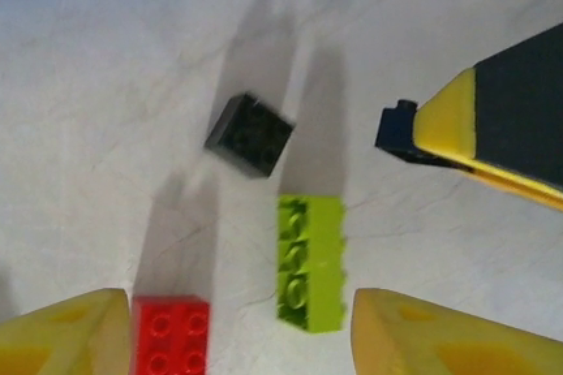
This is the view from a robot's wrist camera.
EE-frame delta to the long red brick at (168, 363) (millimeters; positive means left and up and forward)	[29, -113, 81]
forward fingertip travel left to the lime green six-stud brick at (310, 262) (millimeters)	117
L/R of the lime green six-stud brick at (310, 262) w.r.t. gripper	right
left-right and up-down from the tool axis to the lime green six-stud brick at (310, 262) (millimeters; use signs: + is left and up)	[-34, -90]
